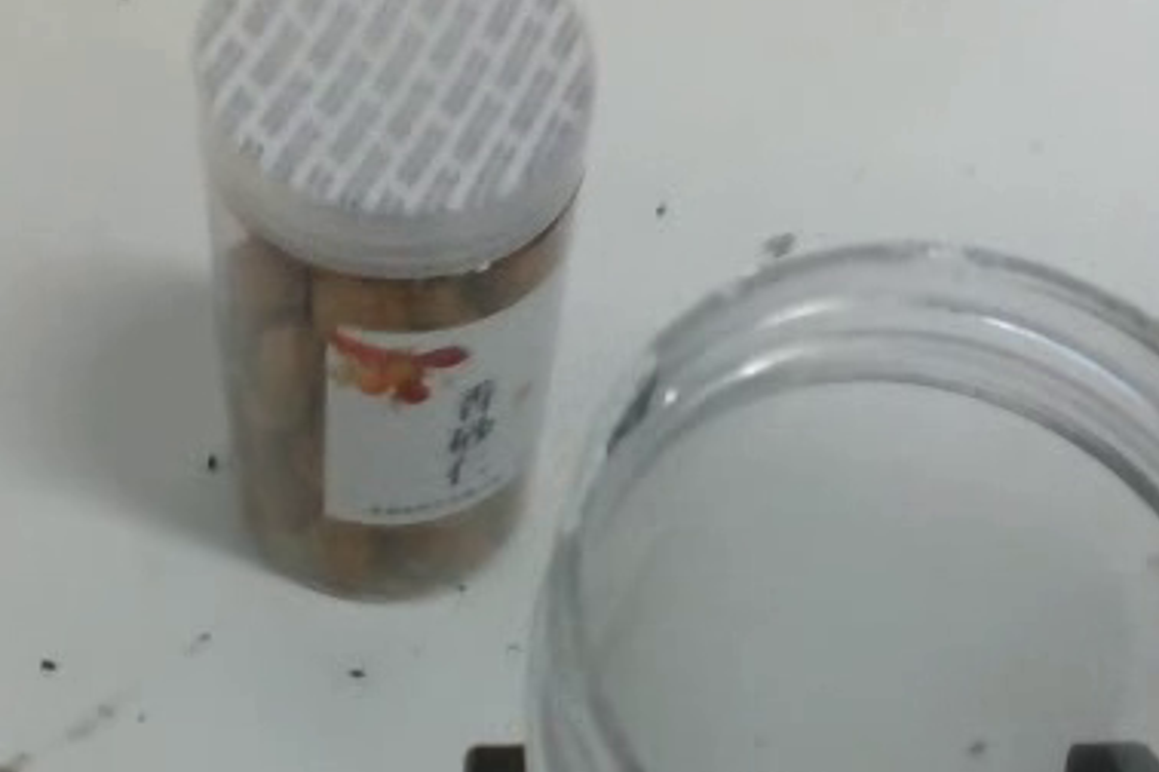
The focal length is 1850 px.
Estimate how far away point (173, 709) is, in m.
0.37
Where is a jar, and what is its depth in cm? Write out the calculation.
Pixel: (390, 65)
Opposite edges: (216, 270), (564, 240)
Apparent span = √((564 - 216)² + (270 - 240)²) = 349 px
Physical span ≈ 6.0 cm
Distance = focal length × physical span / apparent span = 1850 × 6.0 / 349 = 31.8 cm
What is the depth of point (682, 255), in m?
0.44
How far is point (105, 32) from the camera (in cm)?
45.6
